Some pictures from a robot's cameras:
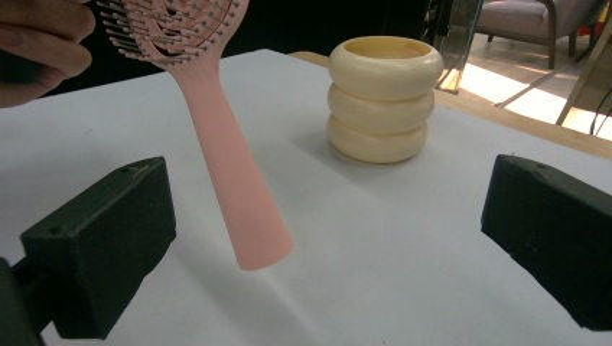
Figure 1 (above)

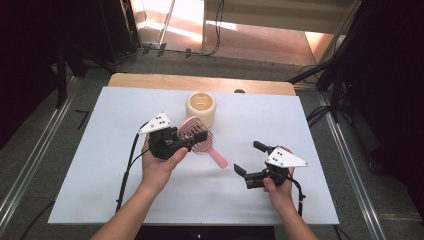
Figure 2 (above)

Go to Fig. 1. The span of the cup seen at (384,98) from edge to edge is ninety-five millimetres.
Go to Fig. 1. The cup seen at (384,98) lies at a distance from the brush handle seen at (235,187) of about one hundred sixty millimetres.
